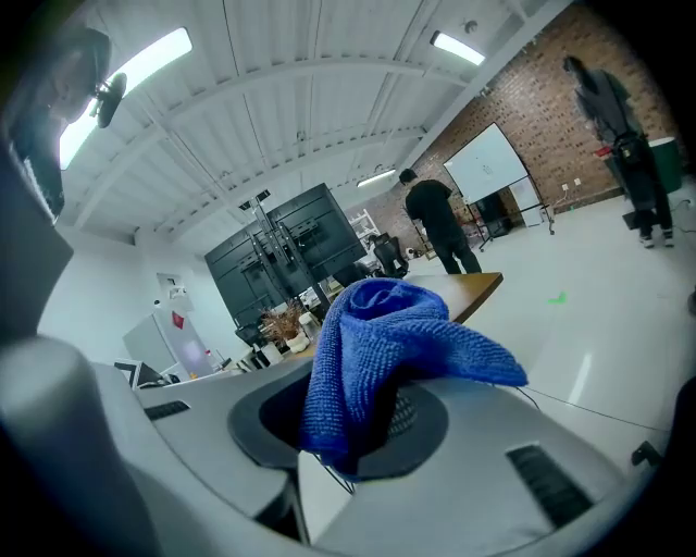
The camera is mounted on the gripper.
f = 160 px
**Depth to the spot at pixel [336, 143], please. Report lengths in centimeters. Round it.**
236 centimeters

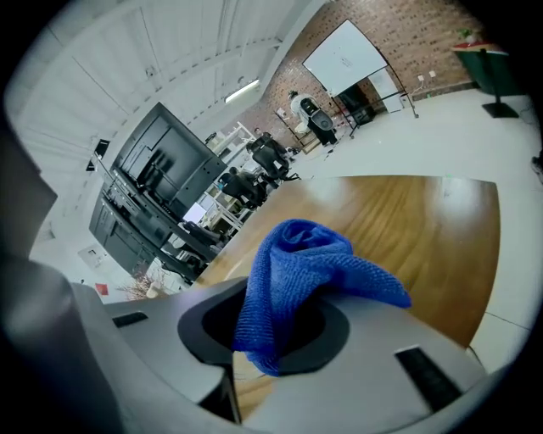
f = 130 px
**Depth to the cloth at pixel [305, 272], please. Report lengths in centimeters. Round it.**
7 centimeters

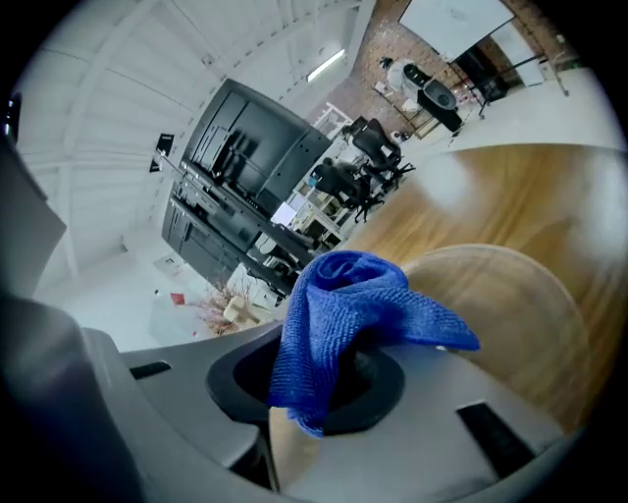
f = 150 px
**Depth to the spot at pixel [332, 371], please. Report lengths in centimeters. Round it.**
7 centimeters

